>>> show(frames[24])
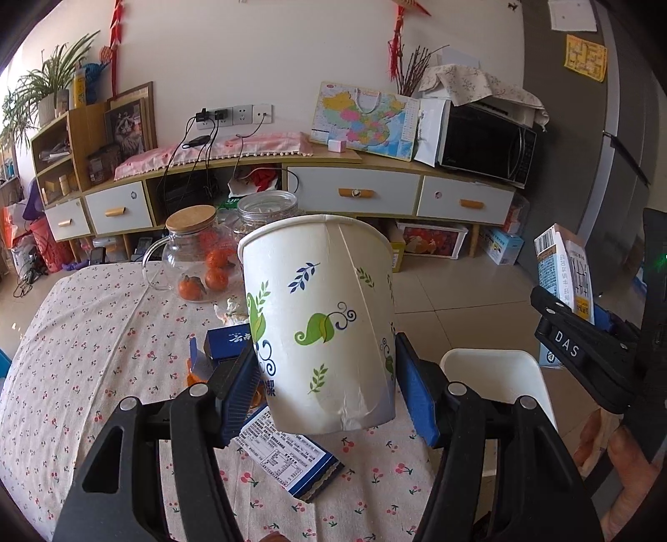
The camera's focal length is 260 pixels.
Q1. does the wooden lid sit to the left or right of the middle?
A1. left

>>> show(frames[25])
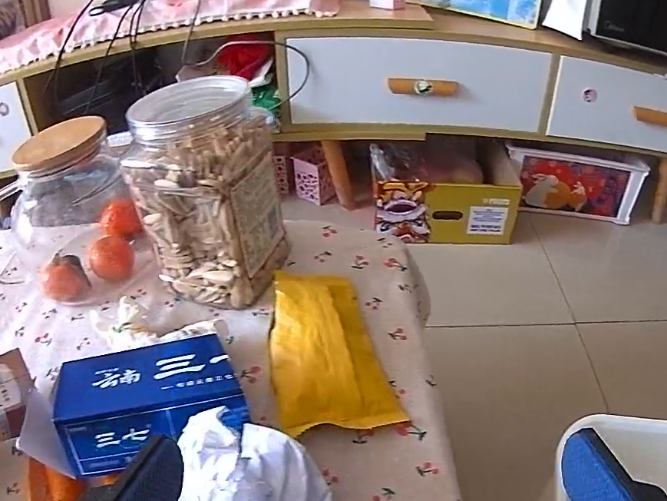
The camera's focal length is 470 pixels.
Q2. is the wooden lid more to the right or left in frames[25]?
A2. left

